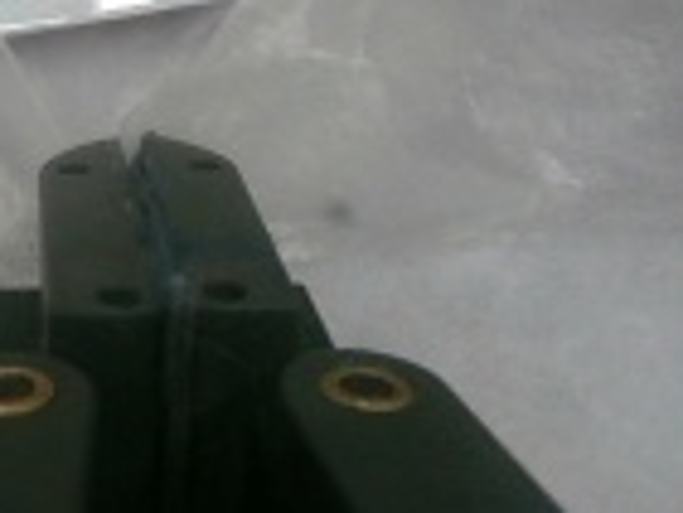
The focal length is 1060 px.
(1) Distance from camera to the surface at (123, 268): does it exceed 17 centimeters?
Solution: no
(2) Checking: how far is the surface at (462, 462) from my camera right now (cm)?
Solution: roughly 7.2 centimeters
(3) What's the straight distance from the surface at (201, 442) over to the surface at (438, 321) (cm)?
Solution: roughly 3.8 centimeters
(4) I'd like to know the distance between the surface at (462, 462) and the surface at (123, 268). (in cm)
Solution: roughly 3.1 centimeters
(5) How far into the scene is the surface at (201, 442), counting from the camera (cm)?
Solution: roughly 8.2 centimeters
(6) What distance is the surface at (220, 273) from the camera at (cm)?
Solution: roughly 8.4 centimeters
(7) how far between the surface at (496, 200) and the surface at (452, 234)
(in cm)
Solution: roughly 0.7 centimeters
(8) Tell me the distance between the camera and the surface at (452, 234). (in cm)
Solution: roughly 11.9 centimeters
